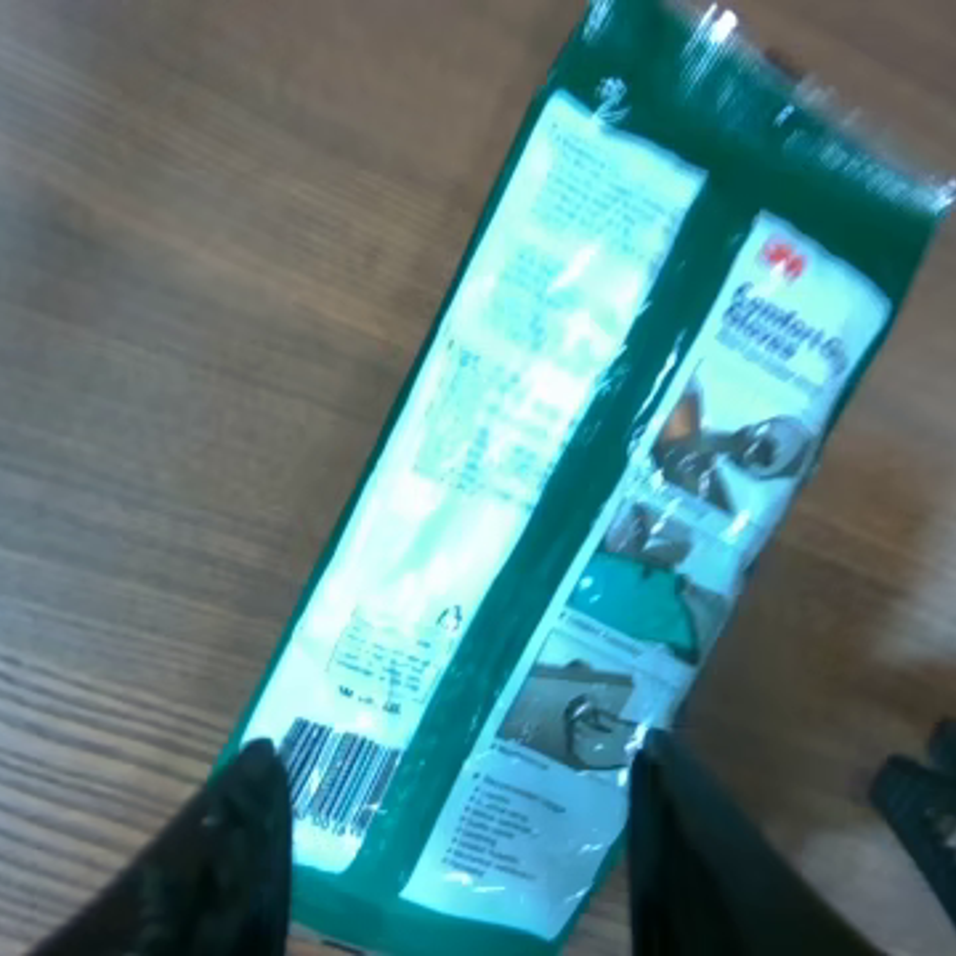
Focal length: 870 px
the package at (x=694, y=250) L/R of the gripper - right
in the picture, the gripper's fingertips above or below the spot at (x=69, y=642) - below
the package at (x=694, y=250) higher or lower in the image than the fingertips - higher
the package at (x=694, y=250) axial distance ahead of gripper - 194 mm
